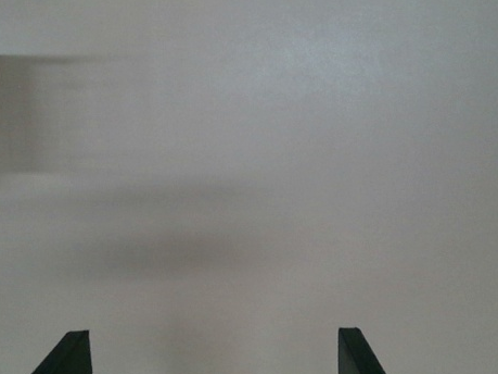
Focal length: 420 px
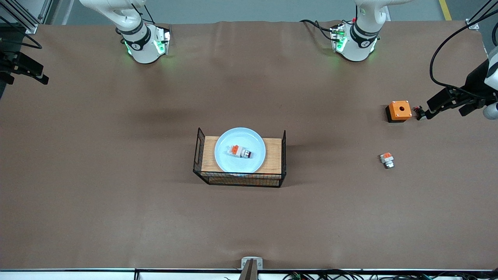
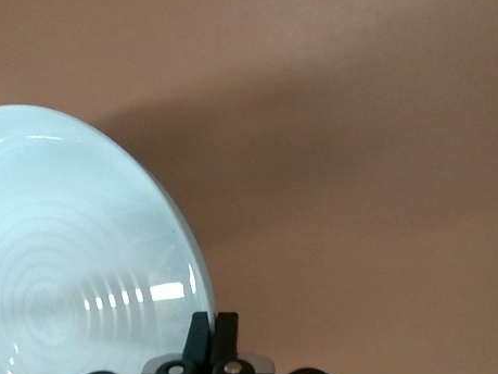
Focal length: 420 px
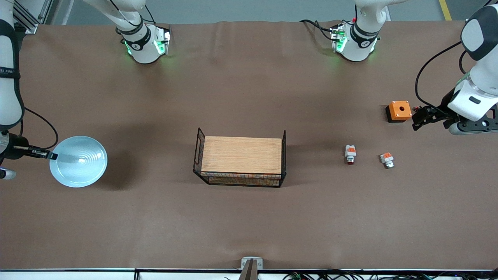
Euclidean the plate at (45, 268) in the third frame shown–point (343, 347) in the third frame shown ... 35.3 cm
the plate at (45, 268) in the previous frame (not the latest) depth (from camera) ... 18.8 cm
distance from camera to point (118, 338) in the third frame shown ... 18.2 cm
